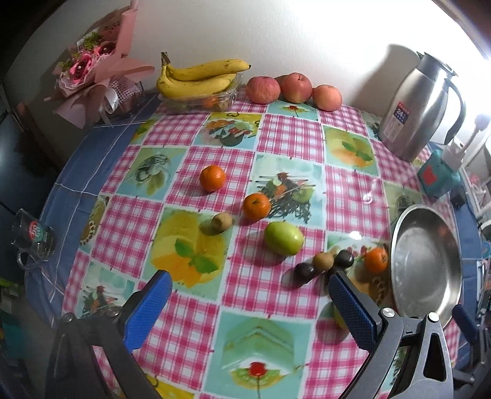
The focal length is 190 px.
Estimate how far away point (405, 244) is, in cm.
23.7
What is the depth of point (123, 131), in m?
0.38
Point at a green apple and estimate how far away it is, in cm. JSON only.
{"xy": [284, 237], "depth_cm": 21.6}
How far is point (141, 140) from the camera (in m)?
0.35
